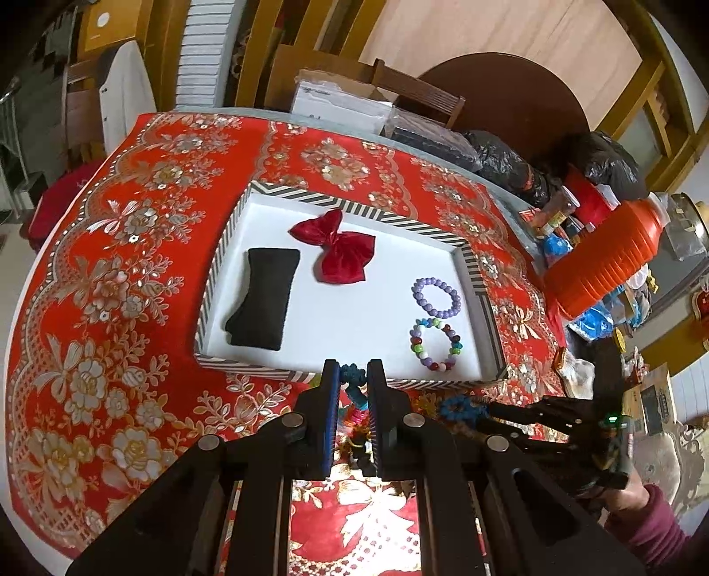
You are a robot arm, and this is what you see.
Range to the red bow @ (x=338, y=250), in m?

Depth: 0.310 meters.

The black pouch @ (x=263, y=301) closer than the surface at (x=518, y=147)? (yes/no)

yes

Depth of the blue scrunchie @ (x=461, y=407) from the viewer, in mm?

264 millimeters, roughly.

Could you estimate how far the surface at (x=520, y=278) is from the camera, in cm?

Looks like 47.6 centimeters.

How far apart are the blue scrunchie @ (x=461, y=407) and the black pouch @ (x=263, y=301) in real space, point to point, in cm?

Just about 22.9 centimeters.

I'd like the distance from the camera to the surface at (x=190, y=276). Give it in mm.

About 248 millimeters.

